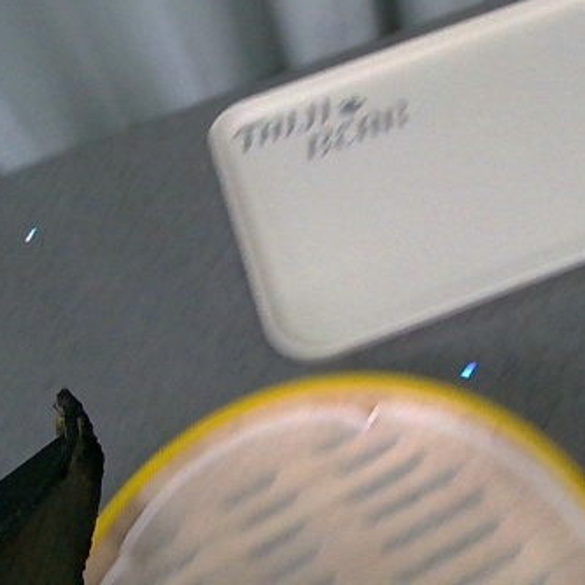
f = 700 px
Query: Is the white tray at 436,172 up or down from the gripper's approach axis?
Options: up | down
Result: down
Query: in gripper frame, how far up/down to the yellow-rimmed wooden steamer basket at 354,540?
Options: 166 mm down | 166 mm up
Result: 166 mm down
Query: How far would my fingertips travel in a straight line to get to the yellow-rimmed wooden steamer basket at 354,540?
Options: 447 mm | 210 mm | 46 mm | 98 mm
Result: 210 mm
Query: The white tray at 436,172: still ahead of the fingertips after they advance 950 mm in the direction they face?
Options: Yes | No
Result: No
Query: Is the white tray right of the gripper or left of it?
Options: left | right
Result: right
